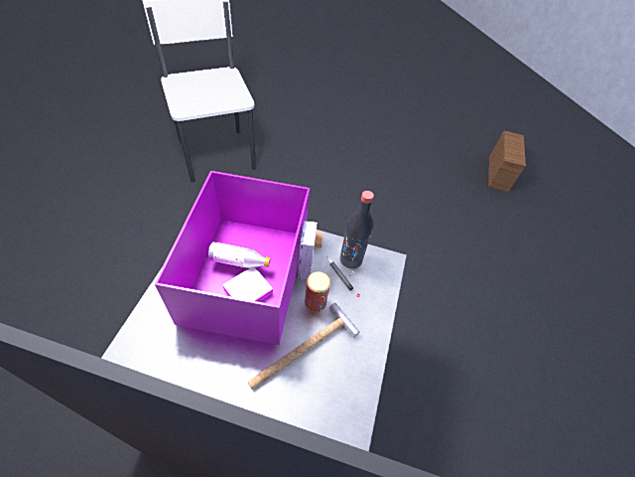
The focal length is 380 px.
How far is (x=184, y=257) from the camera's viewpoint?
3.425 ft

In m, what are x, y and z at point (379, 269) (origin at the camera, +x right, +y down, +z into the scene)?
(0.201, 0.101, 1.242)

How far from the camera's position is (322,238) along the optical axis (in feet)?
4.27

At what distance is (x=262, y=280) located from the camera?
3.759 feet

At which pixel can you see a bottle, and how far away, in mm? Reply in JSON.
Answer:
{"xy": [236, 255], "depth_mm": 1135}

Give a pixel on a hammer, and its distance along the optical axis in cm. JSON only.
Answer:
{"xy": [307, 345], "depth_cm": 104.1}

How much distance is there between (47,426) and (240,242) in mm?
1074

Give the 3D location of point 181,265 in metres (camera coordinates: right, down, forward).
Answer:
(-0.367, 0.073, 1.033)

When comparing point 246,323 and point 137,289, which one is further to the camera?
point 137,289

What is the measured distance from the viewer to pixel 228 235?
1.28m

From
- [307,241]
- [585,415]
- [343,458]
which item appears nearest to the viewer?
[343,458]

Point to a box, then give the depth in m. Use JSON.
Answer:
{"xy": [307, 249], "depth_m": 1.074}

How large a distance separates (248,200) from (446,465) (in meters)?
1.27

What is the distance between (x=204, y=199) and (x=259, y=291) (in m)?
0.31

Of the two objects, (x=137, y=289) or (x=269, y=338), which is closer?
(x=269, y=338)

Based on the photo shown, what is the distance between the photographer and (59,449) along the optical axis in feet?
4.68

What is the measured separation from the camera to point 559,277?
2.10 meters

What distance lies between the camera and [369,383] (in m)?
1.02

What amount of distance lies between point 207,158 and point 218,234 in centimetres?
133.5

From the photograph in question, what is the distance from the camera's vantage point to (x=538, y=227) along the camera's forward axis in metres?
2.32
